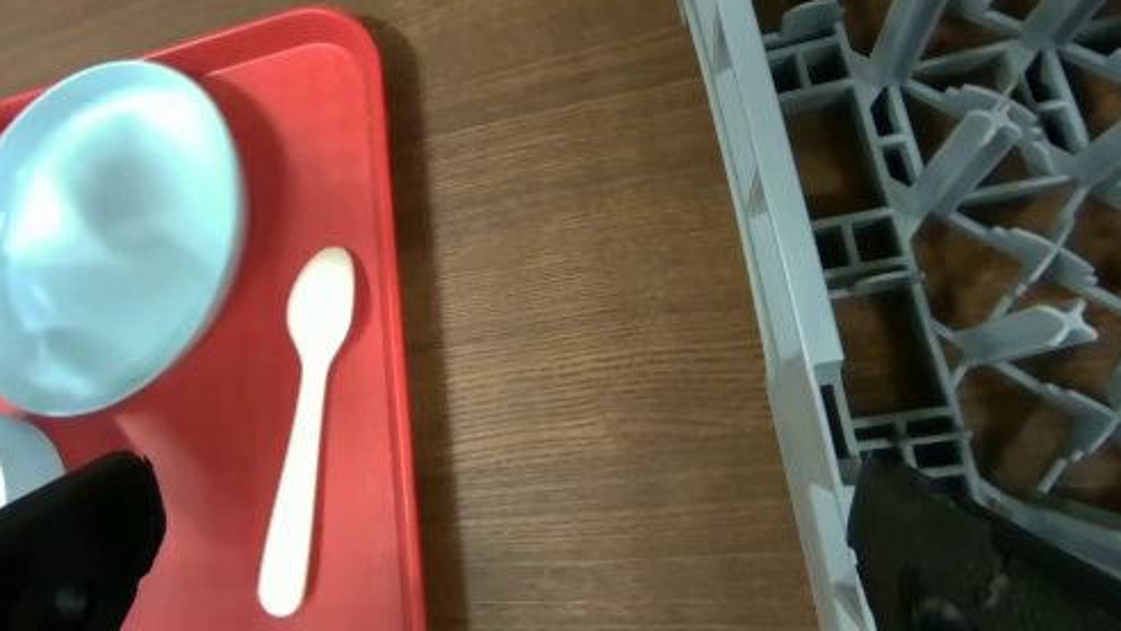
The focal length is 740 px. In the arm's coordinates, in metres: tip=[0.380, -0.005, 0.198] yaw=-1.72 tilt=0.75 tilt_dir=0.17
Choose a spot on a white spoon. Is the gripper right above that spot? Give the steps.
White spoon: at (322, 292)
Going straight down, the gripper lands at: (650, 447)
Error right in the image ≈ -0.142 m
Error up in the image ≈ 0.066 m
Image right, in the arm's axes = (cos(yaw), sin(yaw)) = (cos(-1.72), sin(-1.72)) = (-0.149, -0.989)
Image up, in the arm's axes = (-sin(yaw), cos(yaw)) = (0.989, -0.149)
Move = error right × image right + error up × image up = -0.142 × (-0.149, -0.989) + 0.066 × (0.989, -0.149) = (0.086, 0.131) m
Target = tip + move = (0.380, -0.005) + (0.086, 0.131) = (0.466, 0.126) m
Distance to move = √(0.086² + 0.131²) = 0.157 m
Lined up (within 0.02 m)? 0.157 ≥ 0.02, so no
